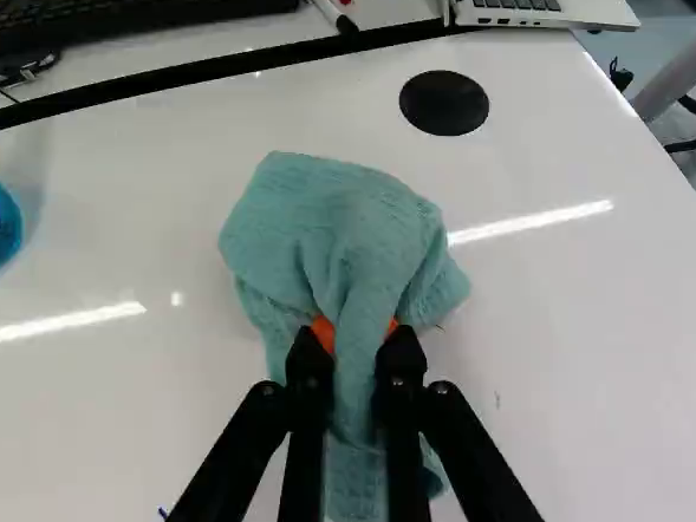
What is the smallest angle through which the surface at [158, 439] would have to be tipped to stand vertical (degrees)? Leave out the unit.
90

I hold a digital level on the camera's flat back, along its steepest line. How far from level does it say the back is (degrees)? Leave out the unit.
22

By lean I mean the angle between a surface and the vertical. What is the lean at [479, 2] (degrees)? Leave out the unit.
89

